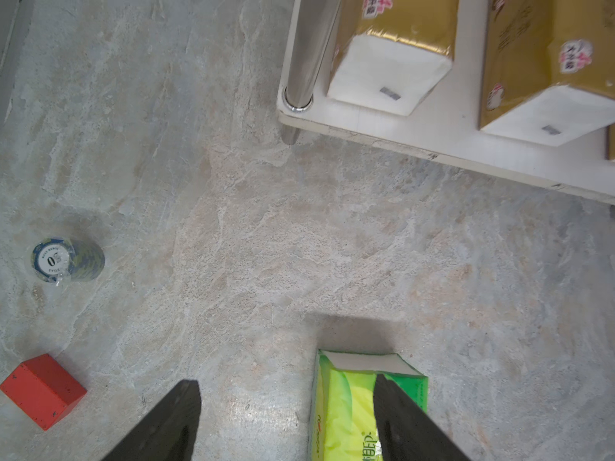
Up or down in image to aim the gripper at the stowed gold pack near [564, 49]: Up
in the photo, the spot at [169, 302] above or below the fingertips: Above
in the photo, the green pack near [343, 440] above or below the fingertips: Below
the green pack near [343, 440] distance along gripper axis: 66 mm
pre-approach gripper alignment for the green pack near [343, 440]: Right by 48 mm, then down by 158 mm
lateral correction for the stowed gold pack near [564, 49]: Right
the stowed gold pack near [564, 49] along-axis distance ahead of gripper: 177 mm
